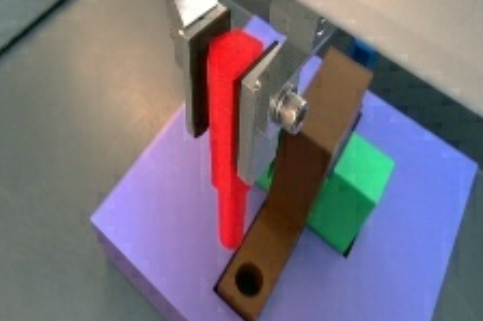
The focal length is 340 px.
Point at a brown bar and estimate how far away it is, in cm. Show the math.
Position in the image: (305, 160)
Endpoints: (274, 178), (314, 198)
Span in pixels = √((314 - 274)² + (198 - 178)²) = 45 px
Real span ≈ 2.8 cm
Distance from the camera = focal length · real span / span in pixels = 340 · 2.8 / 45 = 21.2 cm
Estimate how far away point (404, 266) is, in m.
0.249
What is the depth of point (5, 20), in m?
0.385
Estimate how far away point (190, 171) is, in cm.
27.2
